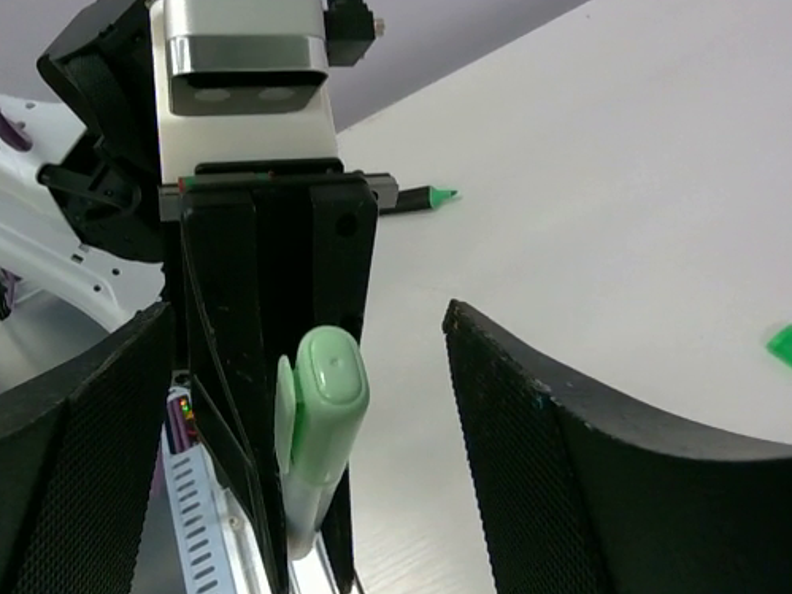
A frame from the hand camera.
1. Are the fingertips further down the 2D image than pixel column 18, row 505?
no
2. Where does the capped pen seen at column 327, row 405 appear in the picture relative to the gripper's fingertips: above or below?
below
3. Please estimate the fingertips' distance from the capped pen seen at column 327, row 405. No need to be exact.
3 cm
